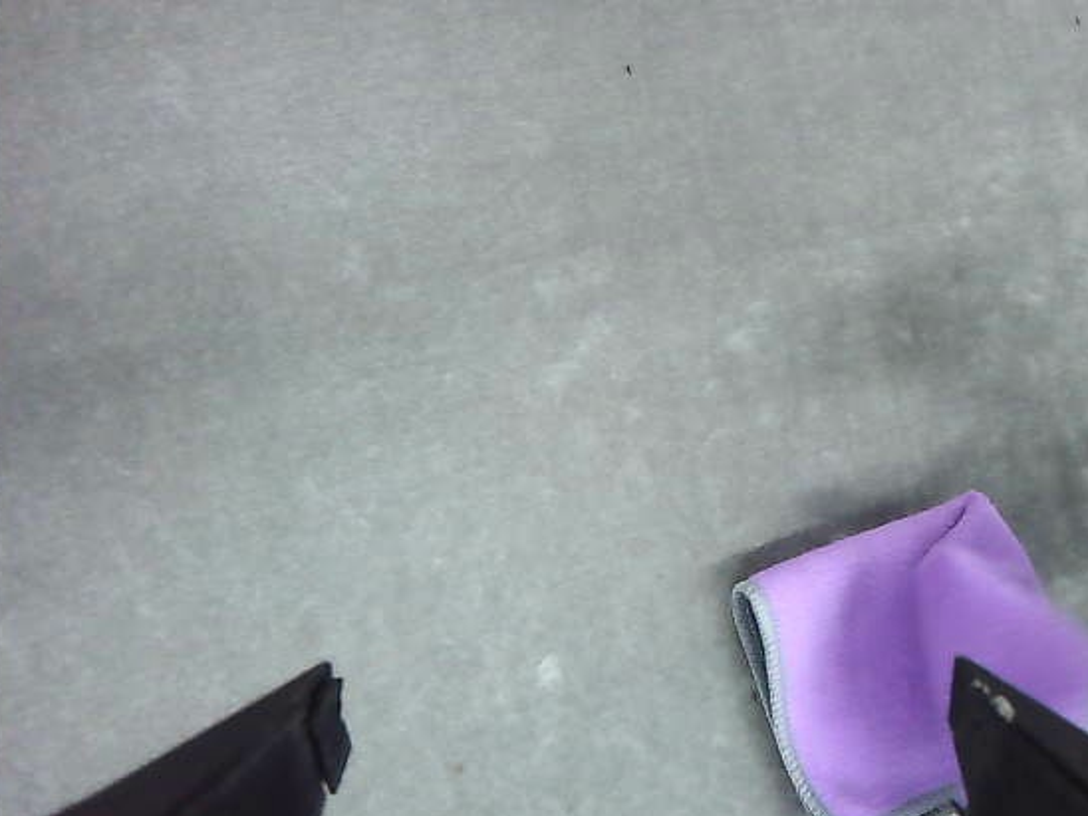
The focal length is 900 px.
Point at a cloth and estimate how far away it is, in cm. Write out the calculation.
Pixel: (852, 630)
Opposite edges: (775, 735), (1047, 599)
Apparent size = sqrt((1047 - 775)^2 + (735 - 599)^2) = 304 px
True size: about 10.6 cm
Distance from the camera = focal length * true size / apparent size = 900 * 10.6 / 304 = 31.4 cm
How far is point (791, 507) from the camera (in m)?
0.36
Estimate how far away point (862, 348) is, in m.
0.37
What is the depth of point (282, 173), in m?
0.31
